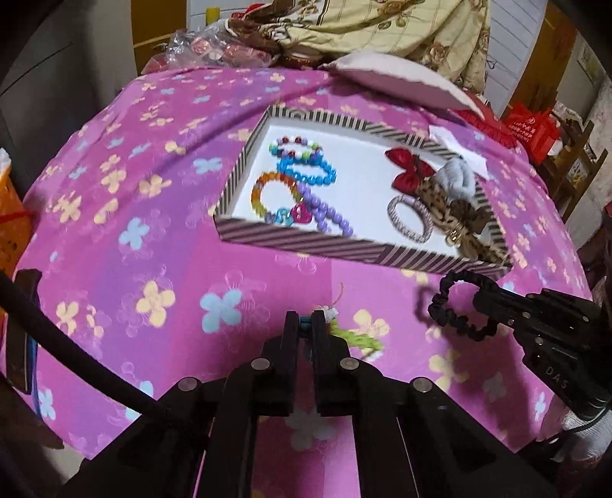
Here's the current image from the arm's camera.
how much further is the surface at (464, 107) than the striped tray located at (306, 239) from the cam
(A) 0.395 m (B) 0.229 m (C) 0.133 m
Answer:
(B) 0.229 m
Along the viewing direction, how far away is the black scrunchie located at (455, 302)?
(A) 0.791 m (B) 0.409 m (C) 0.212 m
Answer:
(C) 0.212 m
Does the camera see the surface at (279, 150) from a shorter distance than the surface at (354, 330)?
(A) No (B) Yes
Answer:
(A) No
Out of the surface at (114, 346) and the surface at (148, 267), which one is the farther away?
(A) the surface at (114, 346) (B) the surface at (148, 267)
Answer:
(B) the surface at (148, 267)
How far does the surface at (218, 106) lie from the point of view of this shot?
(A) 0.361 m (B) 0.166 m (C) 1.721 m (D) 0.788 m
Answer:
(A) 0.361 m
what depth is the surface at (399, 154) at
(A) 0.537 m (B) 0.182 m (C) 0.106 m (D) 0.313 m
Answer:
(D) 0.313 m
